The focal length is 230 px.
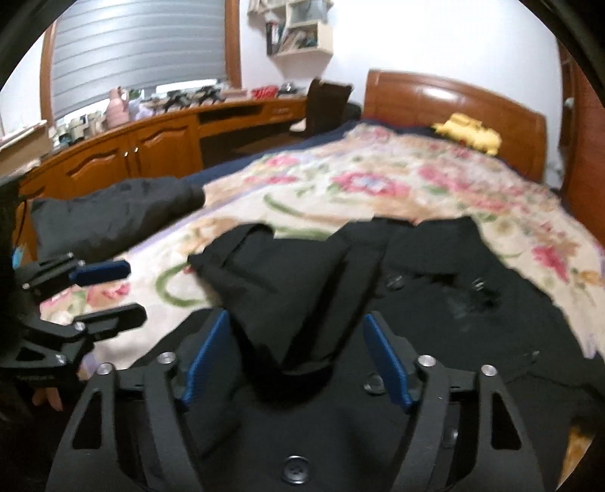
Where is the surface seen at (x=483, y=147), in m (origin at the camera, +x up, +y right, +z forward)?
(0.618, 1.119, 0.947)

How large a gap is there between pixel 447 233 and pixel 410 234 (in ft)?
0.23

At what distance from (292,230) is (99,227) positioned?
0.36 m

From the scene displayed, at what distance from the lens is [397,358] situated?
0.242 ft

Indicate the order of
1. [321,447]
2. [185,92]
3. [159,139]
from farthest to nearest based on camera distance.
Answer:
[185,92], [159,139], [321,447]

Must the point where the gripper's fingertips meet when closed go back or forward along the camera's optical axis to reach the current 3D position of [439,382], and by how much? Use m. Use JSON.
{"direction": "back", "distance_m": 0.073}

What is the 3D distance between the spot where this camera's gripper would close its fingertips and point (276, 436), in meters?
0.10

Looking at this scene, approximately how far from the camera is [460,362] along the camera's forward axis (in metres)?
0.17

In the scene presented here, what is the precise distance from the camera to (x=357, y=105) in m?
1.55

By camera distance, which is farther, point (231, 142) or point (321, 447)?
point (231, 142)

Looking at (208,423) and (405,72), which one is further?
(405,72)

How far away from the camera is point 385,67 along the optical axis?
129.2 centimetres

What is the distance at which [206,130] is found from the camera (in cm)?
108.7

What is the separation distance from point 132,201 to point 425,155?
1.19 m

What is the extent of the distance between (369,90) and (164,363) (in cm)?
195.8

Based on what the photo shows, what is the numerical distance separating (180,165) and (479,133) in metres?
1.74

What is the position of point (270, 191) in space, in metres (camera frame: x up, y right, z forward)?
(0.136, -0.057, 0.524)

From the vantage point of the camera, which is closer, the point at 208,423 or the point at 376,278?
the point at 208,423

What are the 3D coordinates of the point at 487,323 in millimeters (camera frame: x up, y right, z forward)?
(-88, 232, 200)

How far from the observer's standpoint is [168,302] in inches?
10.18

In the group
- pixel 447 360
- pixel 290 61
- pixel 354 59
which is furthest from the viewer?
pixel 290 61

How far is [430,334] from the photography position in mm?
204

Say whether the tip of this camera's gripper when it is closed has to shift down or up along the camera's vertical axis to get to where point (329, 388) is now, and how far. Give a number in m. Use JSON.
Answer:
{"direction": "down", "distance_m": 0.077}

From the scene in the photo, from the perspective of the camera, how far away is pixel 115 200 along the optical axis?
38.0 cm

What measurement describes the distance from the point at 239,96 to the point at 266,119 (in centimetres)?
43.3

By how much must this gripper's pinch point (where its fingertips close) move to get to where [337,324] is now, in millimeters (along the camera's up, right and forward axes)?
(-31, 37, 75)

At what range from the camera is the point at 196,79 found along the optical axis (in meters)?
1.26
